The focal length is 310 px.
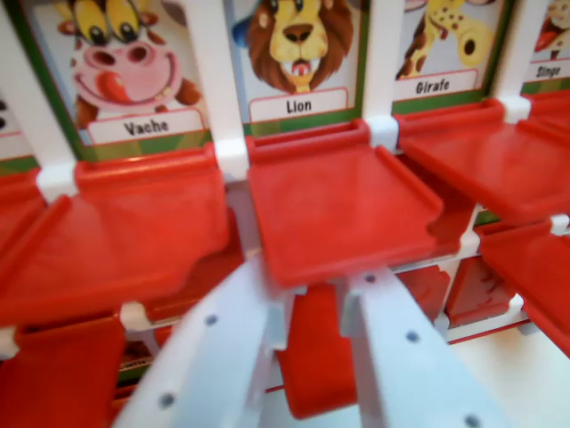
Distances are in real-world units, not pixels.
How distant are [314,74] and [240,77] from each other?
0.048 ft

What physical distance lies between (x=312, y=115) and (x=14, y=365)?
0.089 m

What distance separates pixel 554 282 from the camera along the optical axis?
3.06 inches

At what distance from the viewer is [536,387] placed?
0.426ft

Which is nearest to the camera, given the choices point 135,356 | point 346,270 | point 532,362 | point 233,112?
point 346,270

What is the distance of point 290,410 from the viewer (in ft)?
0.298

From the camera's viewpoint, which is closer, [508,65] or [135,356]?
[508,65]

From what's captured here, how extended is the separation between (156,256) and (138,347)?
0.224 feet

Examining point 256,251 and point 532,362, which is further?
point 532,362

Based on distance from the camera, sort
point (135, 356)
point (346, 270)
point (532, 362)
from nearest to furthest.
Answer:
point (346, 270)
point (135, 356)
point (532, 362)

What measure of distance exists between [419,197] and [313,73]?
32mm

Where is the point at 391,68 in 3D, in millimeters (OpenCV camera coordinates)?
(20, -27, 60)

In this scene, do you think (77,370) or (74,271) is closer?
(74,271)

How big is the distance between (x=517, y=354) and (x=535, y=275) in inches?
3.08

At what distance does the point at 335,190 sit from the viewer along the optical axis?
51 millimetres

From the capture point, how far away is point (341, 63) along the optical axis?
0.062m

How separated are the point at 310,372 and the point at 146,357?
0.051 metres

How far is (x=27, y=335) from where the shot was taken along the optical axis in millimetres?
74

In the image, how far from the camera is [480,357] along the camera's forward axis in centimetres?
13.2

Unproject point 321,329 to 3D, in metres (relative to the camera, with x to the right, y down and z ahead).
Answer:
(0.011, 0.042, 0.104)

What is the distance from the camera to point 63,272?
3.8cm

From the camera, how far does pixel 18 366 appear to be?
69 mm

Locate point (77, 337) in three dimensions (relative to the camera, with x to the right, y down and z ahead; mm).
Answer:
(-51, 32, 75)
